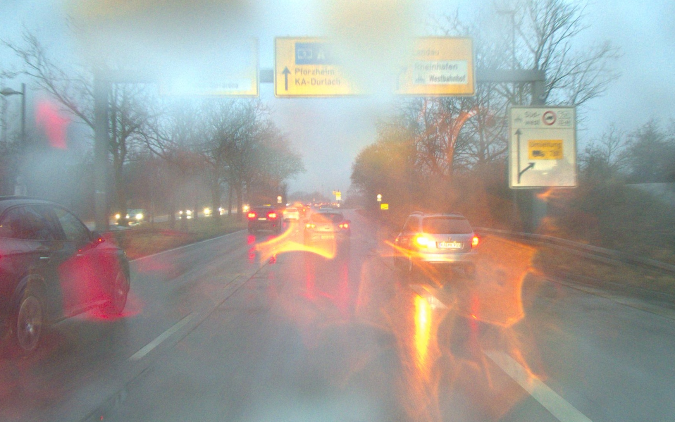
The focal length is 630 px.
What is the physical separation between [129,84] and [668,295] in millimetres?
16961

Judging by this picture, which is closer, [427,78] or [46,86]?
[427,78]

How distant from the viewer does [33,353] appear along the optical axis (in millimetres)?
6502

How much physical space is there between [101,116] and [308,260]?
8.43 meters

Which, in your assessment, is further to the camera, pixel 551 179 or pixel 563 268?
pixel 551 179

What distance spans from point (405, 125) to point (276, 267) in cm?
645

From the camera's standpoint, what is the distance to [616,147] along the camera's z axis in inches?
831

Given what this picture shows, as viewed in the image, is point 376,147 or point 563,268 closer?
point 563,268

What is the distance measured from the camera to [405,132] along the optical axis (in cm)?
2161

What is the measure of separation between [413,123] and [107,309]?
14.9 meters

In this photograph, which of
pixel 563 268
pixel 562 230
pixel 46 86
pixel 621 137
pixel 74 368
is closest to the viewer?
pixel 74 368

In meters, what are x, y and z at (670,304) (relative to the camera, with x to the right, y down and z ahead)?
(5.89, 1.58, 11.00)

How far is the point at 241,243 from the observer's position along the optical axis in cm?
2166

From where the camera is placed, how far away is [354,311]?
21518 mm

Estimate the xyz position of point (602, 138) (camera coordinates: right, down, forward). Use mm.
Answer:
(9051, -2369, 21276)

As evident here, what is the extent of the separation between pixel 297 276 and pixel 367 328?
2.96 m

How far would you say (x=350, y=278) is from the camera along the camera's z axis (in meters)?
21.7

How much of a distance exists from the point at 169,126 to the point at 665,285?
51.7 ft

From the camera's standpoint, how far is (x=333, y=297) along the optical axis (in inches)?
851

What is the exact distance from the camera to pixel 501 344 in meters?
21.4

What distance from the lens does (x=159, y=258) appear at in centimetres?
2162

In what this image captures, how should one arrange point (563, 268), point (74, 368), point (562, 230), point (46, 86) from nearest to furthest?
point (74, 368) → point (563, 268) → point (562, 230) → point (46, 86)

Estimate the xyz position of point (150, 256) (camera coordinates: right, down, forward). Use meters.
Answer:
(-6.27, 1.45, 21.01)
